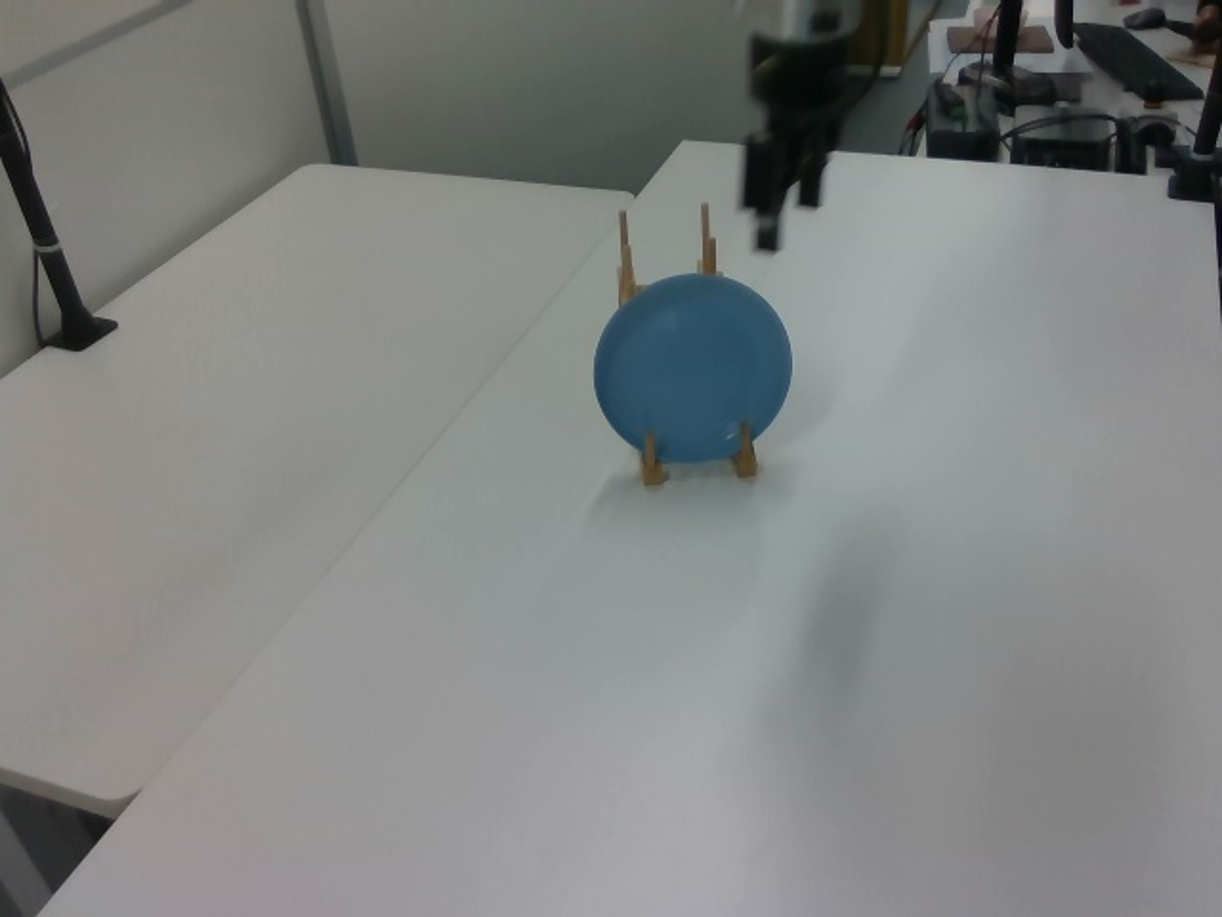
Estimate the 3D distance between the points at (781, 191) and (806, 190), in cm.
10.2
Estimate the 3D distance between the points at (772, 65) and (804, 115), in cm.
5.7
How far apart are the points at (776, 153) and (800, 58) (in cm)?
7.0
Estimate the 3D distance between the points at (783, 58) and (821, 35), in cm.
4.0
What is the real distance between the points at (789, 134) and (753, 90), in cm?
4.5
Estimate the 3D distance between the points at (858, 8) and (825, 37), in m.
0.030
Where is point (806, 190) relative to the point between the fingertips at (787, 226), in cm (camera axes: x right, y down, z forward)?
2.0, -3.6, 2.1
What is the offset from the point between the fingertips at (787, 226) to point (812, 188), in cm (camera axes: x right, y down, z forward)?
2.4, -3.6, 1.8
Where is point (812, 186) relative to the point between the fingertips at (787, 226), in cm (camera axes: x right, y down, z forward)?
2.4, -3.8, 1.7
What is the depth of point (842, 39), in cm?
88.4
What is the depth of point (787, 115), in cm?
89.1
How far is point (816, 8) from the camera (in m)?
0.834
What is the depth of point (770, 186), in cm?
89.2
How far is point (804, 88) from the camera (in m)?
0.876
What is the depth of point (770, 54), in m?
0.871
